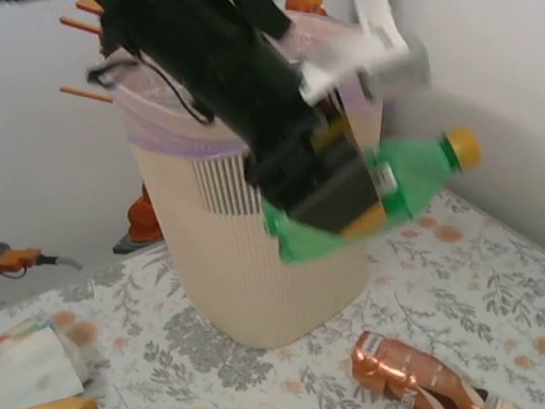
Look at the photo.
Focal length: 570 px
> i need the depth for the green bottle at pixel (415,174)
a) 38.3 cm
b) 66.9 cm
a
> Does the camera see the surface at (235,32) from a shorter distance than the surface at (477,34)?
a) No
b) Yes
b
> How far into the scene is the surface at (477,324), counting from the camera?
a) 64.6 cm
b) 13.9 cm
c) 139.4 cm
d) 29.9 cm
a
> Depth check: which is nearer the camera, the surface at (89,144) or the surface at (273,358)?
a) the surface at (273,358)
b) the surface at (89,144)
a
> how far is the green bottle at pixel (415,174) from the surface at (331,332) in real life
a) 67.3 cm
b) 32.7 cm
b
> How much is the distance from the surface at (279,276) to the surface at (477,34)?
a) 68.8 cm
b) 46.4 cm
b
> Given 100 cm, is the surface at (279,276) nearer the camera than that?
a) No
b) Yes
b
